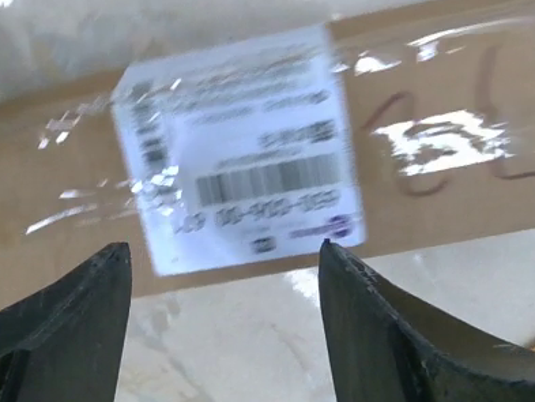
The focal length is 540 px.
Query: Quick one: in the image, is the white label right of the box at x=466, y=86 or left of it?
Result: left
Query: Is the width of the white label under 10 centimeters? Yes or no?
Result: yes
